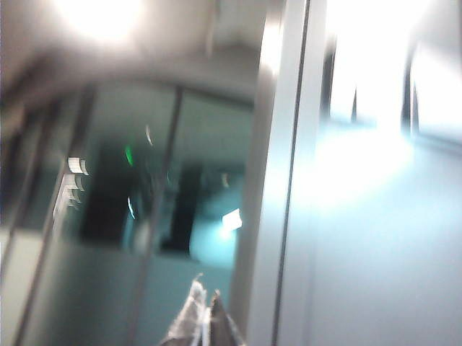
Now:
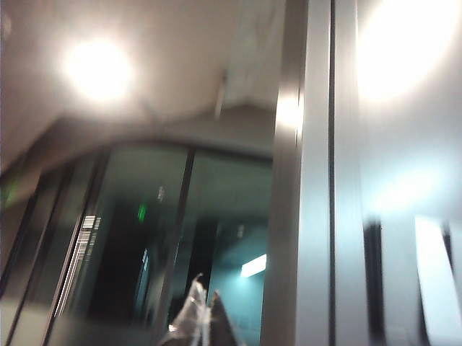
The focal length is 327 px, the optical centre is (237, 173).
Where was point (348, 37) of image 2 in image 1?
out of view
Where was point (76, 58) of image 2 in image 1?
out of view
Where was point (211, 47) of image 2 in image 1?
out of view
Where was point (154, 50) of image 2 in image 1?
out of view
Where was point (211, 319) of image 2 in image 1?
on the gripper
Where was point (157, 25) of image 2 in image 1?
out of view
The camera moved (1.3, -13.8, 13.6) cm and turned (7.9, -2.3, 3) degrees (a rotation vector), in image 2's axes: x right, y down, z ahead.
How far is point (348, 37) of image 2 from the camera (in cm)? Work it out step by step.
In image 1: out of view, so can't triangulate
Estimated depth ≈ 32.2 cm
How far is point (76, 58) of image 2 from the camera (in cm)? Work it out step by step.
In image 1: out of view, so can't triangulate
Estimated depth ≈ 226.9 cm
